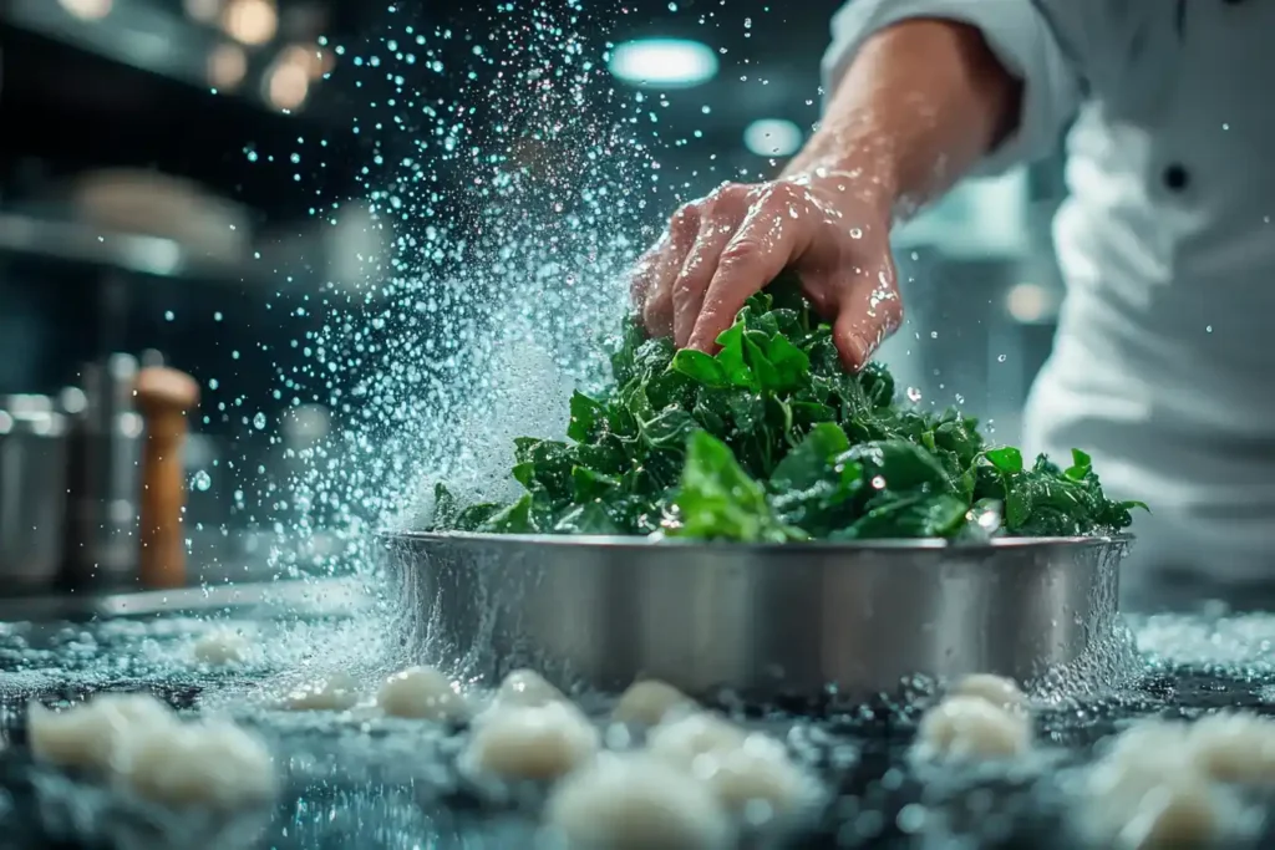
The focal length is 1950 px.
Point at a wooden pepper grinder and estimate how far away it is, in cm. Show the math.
Location: (162, 473)
Edge pixels: (159, 588), (164, 368)
Size in pixels = √((164 − 159)² + (588 − 368)²) = 220 px
Actual size ≈ 18.0 cm
Depth = focal length × actual size ÷ size in pixels = 1950 × 18.0 ÷ 220 = 159.5 cm
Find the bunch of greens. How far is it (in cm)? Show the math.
Location: (776, 454)
Edge pixels: (438, 484), (1137, 505)
Size in pixels = √((1137 − 438)² + (505 − 484)²) = 699 px
Actual size ≈ 32.9 cm
Depth = focal length × actual size ÷ size in pixels = 1950 × 32.9 ÷ 699 = 91.8 cm
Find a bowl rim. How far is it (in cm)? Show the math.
Location: (760, 545)
Edge pixels: (377, 535), (1132, 540)
Size in pixels = √((1132 − 377)² + (540 − 535)²) = 755 px
Actual size ≈ 31.3 cm
Depth = focal length × actual size ÷ size in pixels = 1950 × 31.3 ÷ 755 = 80.8 cm
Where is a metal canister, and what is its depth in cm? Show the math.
Location: (103, 477)
Edge pixels: (98, 581), (111, 355)
Size in pixels = √((111 − 98)² + (581 − 355)²) = 226 px
Actual size ≈ 18.1 cm
Depth = focal length × actual size ÷ size in pixels = 1950 × 18.1 ÷ 226 = 156.2 cm
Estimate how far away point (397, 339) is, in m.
1.221
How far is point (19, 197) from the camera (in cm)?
221.0
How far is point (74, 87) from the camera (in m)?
2.223
